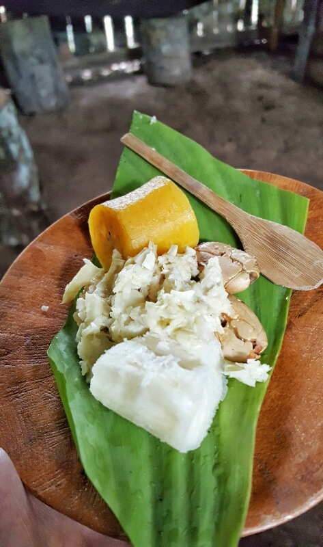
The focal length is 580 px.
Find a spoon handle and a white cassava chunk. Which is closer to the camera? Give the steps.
Spoon handle: at (184, 179), depth ≈ 40.8 cm
White cassava chunk: at (162, 386), depth ≈ 29.4 cm
Depths: 29.4 < 40.8
Closer: white cassava chunk
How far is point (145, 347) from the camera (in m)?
0.309
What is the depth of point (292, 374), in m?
0.327
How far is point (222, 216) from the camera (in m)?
0.394
